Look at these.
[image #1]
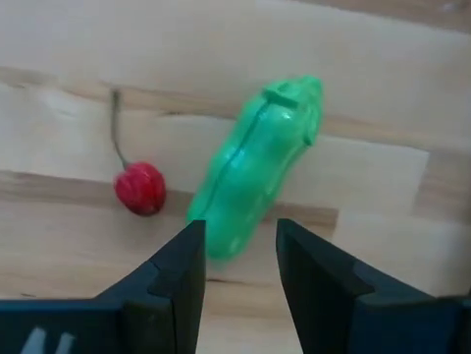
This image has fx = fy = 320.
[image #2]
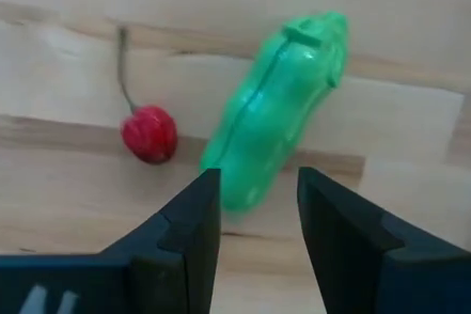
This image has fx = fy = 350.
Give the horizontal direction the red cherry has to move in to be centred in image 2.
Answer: right
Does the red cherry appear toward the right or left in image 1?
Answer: left
